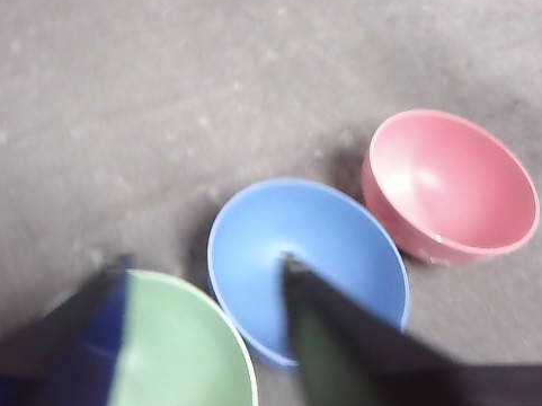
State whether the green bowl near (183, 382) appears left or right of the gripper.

I'd say left.

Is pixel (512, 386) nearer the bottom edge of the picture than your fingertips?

Yes.

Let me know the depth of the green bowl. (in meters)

0.363 m from the camera.

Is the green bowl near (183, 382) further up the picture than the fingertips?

No.

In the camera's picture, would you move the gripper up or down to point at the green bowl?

Direction: down.

